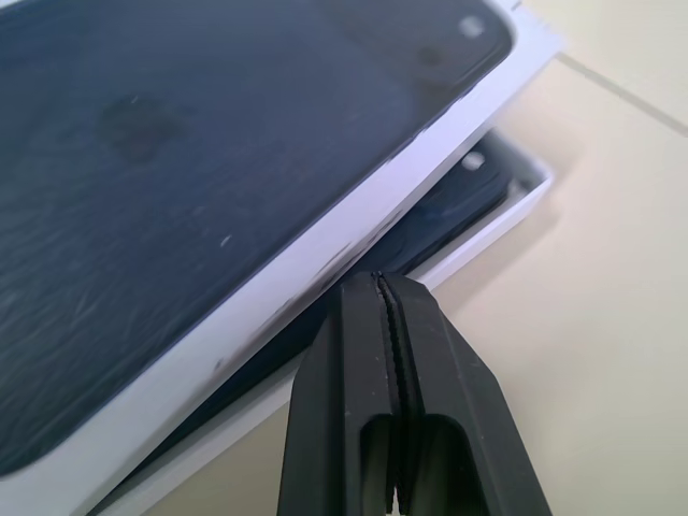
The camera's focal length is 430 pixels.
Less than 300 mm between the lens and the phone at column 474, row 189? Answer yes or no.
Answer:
yes
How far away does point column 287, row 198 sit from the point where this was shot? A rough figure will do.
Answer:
Its depth is about 88 mm.
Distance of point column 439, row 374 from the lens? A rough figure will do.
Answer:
Depth: 62 mm.
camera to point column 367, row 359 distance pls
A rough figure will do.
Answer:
Depth: 64 mm.
